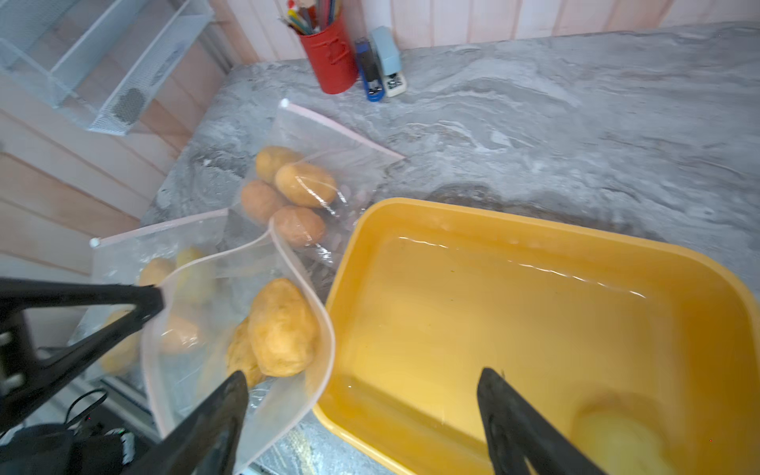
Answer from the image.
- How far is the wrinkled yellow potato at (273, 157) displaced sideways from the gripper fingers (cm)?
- left 15.0 cm
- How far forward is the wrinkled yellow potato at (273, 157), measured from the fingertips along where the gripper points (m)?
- about 0.369 m
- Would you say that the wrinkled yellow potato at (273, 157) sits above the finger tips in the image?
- yes
